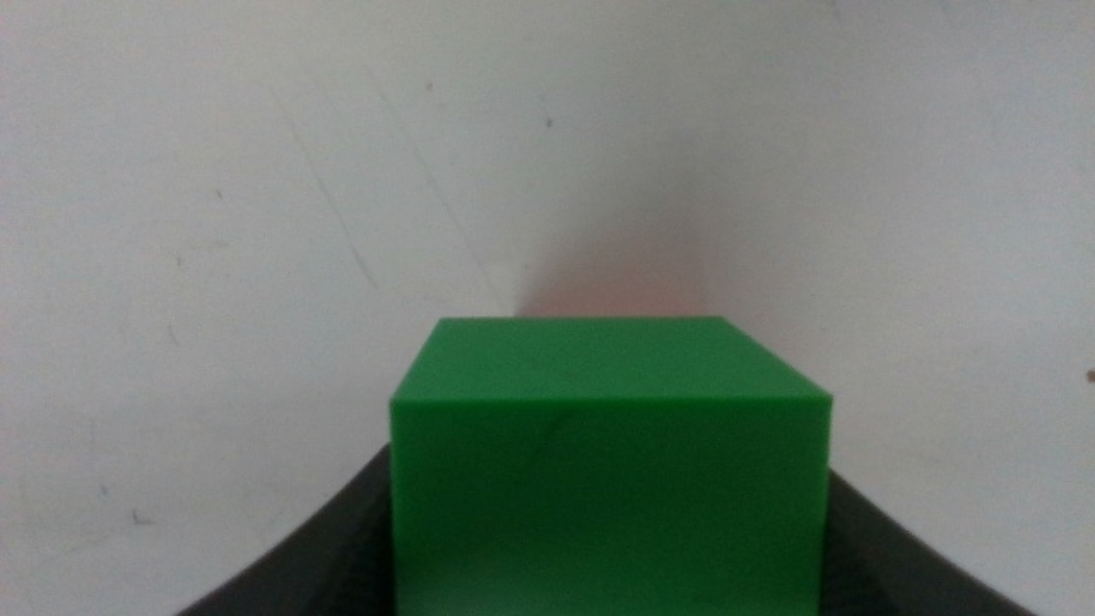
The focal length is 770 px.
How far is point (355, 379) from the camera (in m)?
0.196
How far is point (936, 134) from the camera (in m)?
0.190
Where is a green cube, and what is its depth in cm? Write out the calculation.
Position in the image: (609, 462)
Edge pixels: (390, 466), (827, 466)
Apparent span = 827 - 390 = 437 px
Actual span ≈ 5.6 cm
Depth = focal length * actual span / apparent span = 770 * 5.6 / 437 = 9.9 cm
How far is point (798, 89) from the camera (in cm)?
18.8
